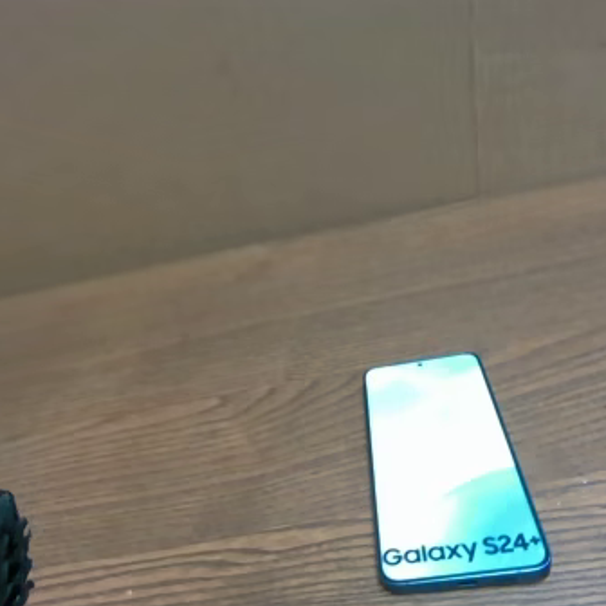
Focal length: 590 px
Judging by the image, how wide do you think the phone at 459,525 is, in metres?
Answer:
Close to 0.07 metres.
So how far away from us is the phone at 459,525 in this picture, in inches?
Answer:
It's roughly 11 inches from the lens.
